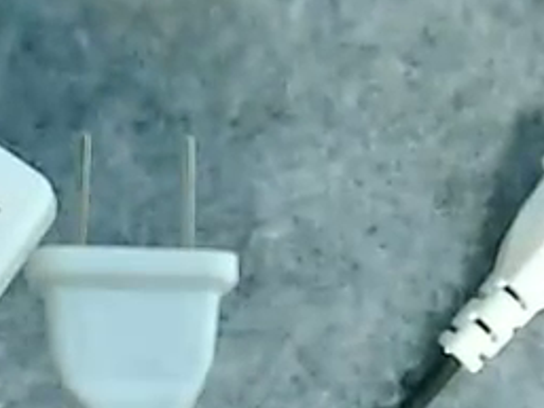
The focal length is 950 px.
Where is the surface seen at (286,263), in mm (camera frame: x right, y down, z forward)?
(2, 10, 160)

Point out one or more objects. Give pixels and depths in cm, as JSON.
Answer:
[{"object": "white two-prong plug", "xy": [132, 313], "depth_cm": 11.1}]

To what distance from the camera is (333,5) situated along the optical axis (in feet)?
0.55

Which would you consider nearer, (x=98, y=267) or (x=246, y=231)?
(x=98, y=267)

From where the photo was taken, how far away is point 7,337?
0.15 meters

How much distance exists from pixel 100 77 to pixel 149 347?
0.06 metres

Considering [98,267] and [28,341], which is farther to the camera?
[28,341]

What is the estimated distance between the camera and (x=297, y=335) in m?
0.16

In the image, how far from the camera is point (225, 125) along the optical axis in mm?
161

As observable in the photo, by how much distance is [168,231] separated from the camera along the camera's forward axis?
15.7 centimetres

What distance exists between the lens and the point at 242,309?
0.519 ft

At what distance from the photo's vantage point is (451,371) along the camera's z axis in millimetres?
165

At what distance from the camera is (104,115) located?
6.17 inches

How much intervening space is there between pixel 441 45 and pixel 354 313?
0.05m

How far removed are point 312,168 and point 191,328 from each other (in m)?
0.06

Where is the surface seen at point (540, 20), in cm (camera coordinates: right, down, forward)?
(4.8, -3.3, 17.6)

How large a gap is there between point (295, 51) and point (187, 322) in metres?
0.07
